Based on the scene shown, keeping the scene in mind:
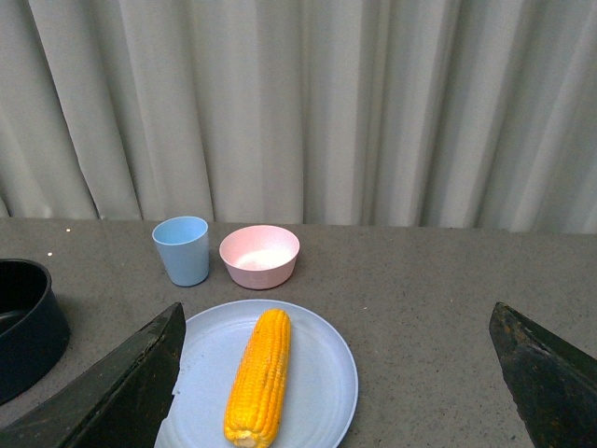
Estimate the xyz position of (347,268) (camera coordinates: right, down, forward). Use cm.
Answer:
(7.7, 6.3, 58.9)

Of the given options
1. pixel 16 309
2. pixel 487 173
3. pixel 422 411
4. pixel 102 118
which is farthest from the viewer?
pixel 487 173

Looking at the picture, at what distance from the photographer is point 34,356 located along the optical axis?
0.40 m

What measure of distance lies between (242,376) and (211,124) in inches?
17.05

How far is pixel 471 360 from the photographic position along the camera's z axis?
0.43 m

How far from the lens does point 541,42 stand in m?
0.56

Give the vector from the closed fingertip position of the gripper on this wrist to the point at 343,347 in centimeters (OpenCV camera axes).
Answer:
(4.2, 11.0, 31.2)

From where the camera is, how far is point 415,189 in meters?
0.67

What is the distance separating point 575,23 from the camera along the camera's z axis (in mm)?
521

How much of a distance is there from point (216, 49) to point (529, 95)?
1.657ft

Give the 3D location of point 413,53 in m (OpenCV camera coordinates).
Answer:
(0.176, -0.268, 0.565)

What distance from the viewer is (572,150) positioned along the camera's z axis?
0.62m

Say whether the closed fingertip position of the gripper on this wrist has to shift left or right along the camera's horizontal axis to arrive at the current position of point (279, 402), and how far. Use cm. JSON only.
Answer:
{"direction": "left", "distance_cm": 2.6}

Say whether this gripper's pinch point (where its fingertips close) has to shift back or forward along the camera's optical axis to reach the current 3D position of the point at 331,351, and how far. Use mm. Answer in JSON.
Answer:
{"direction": "forward", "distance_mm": 321}

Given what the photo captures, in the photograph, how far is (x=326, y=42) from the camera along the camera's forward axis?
1.846 ft

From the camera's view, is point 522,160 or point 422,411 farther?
point 522,160

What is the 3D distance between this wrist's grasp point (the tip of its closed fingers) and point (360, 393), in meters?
0.34

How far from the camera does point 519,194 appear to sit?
0.66 metres

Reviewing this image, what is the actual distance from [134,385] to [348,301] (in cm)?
46.0

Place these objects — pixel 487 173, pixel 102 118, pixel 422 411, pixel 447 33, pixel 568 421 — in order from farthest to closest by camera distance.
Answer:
pixel 487 173 → pixel 102 118 → pixel 447 33 → pixel 422 411 → pixel 568 421

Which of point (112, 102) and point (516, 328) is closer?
point (516, 328)

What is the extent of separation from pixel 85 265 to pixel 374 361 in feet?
1.57

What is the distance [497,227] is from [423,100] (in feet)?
0.99

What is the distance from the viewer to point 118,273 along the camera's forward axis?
1.916 ft

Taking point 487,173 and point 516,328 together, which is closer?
point 516,328

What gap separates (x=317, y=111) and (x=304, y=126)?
34mm

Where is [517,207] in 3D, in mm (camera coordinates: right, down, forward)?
(396, -38, 669)
